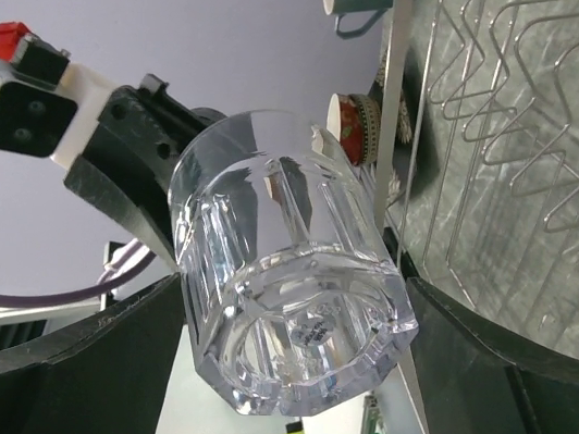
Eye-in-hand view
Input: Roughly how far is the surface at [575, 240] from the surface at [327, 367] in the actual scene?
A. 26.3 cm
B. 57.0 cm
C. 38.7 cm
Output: A.
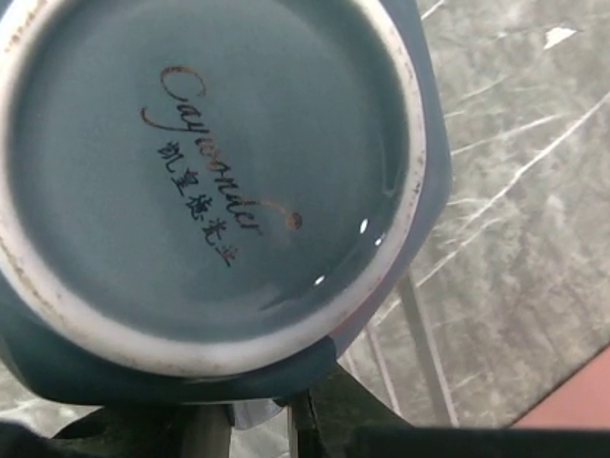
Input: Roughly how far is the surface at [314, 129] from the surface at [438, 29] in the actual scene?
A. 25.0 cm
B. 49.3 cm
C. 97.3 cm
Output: A.
